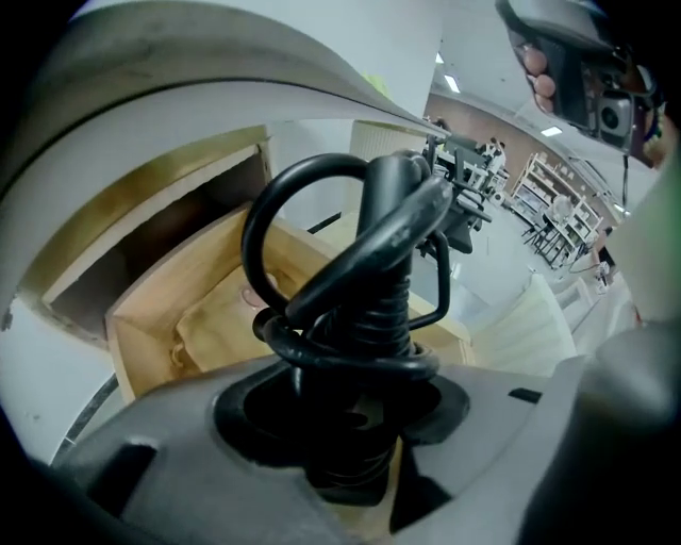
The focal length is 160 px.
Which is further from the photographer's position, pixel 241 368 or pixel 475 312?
pixel 475 312

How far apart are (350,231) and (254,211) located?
0.444 meters

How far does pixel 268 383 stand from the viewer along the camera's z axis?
0.064m

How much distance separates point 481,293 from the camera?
128.6 centimetres

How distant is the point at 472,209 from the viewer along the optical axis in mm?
766

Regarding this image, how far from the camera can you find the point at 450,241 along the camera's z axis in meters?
1.031

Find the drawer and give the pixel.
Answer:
(160,318)

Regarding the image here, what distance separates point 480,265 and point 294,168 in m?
2.194

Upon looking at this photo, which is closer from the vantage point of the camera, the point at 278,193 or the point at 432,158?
the point at 278,193

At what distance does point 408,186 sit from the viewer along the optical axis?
64mm

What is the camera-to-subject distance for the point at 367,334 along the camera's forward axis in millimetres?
70

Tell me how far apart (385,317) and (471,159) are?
13.826ft

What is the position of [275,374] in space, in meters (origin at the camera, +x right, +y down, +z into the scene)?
(-0.032, 0.051, 0.068)

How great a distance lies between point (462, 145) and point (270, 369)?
4248 millimetres

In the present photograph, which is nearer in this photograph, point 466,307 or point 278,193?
point 278,193

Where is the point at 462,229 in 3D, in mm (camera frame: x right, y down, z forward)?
(1002, -342, 1112)

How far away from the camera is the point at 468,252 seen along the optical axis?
38.86 inches

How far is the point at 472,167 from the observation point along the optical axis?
2.424 metres
